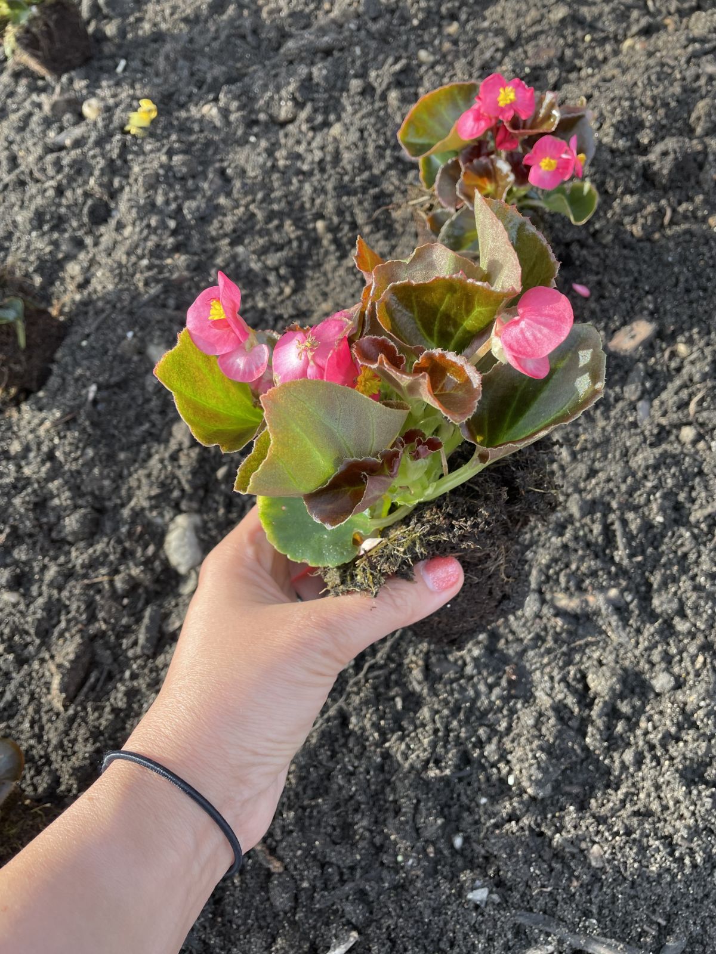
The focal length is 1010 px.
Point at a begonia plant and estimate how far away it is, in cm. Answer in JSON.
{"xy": [388, 384], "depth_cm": 34.6}
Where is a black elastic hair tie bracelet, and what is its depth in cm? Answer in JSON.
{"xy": [186, 792], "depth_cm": 40.7}
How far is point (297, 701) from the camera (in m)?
0.43
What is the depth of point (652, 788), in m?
0.49
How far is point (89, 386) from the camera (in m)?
0.59
